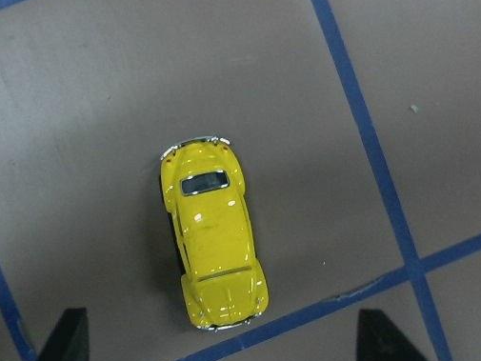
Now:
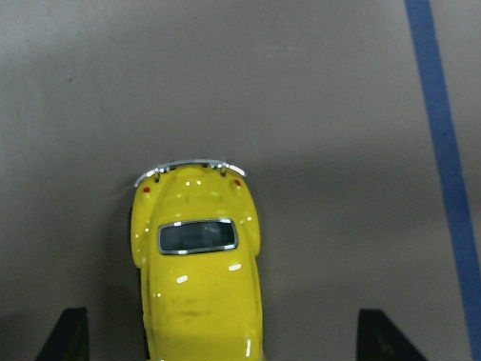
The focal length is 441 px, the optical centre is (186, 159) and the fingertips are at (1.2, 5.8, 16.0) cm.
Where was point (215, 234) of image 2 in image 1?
[215, 180]
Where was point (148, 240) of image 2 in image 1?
[173, 192]
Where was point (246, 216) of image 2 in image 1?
[233, 169]
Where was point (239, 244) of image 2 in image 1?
[230, 184]
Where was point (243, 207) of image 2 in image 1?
[230, 163]
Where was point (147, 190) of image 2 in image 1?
[168, 160]
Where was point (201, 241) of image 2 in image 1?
[206, 185]
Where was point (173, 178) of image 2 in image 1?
[184, 151]
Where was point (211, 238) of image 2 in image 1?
[213, 182]
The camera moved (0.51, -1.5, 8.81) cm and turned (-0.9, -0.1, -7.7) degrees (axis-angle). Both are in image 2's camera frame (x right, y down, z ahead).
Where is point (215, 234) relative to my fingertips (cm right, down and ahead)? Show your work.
Match in image 1: (215, 180)
Lens distortion: small
Corrected for the turn = (215, 180) rotated by (0.9, 0.1, 7.7) degrees = (213, 177)
Shift in y = 177 - 234 = -57 px
Pixels from centre = 177 - 159 = 18 px
Depth = (focal length × move down - pixels from centre × move ahead) / shift = (441 × (-1.5) - 18 × 8.81) / (-57) = (-661.5 - 158.58) / (-57) = -820.08 / (-57) = 14.4 cm
Right of the camera = (x - centre x) × depth / focal length = (215 - 186) × 14.4 / 441 = 0.9 cm
Down from the camera = (y - centre y) × depth / focal length = (234 - 159) × 14.4 / 441 = 2.4 cm
Offset = (right, down, depth) - fingertips = (0.9, 2.4, 14.4) - (1.2, 5.8, 16.0) = (-0.3, -3.4, -1.6) cm
Is that point where the fingertips would close? no
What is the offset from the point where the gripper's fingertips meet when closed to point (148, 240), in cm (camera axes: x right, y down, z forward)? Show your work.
Match in image 1: (173, 192)
Lens distortion: small
Corrected for the turn = (173, 192) rotated by (0.9, 0.1, 7.7) degrees = (170, 183)
Shift in y = 183 - 240 = -57 px
Pixels from centre = 183 - 159 = 24 px
Depth = (focal length × move down - pixels from centre × move ahead) / shift = (441 × (-1.5) - 24 × 8.81) / (-57) = (-661.5 - 211.44) / (-57) = -872.94 / (-57) = 15.3 cm
Right of the camera = (x - centre x) × depth / focal length = (148 - 186) × 15.3 / 441 = -1.3 cm
Down from the camera = (y - centre y) × depth / focal length = (240 - 159) × 15.3 / 441 = 2.8 cm
Offset = (right, down, depth) - fingertips = (-1.3, 2.8, 15.3) - (1.2, 5.8, 16.0) = (-2.5, -3.0, -0.7) cm
Is that point where the fingertips would close? no
